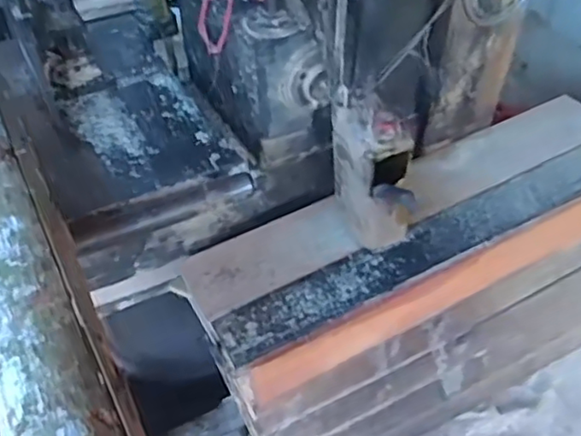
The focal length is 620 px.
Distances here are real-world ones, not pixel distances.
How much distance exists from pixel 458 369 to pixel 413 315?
0.303 meters

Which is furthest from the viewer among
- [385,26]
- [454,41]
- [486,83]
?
[486,83]

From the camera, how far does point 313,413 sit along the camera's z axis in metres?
1.339

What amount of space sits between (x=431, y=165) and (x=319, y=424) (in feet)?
2.061

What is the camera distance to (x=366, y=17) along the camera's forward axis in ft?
3.271

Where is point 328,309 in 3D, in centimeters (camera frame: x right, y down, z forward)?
(7.4, 17.8, 119.4)

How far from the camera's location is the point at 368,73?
108.6 centimetres

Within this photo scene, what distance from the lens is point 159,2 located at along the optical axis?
1.512m

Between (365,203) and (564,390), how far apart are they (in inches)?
40.62

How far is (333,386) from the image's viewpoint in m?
1.315

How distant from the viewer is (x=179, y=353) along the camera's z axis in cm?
173.2

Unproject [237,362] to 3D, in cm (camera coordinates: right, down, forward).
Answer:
(-9.7, 26.7, 113.9)

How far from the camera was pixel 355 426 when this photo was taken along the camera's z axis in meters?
1.422

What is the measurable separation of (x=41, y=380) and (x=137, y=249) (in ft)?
2.187

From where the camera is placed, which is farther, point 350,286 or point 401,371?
point 401,371

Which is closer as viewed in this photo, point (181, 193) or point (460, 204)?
point (181, 193)

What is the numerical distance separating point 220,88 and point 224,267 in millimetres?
403

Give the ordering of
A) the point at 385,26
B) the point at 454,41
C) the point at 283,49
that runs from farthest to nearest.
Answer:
the point at 454,41, the point at 283,49, the point at 385,26

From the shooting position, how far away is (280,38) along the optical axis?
3.808ft

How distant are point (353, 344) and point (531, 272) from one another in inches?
19.47

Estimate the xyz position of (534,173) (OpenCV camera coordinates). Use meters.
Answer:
(0.555, -0.101, 1.415)

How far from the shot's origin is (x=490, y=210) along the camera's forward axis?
134.3 centimetres

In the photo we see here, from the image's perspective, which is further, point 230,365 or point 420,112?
point 420,112
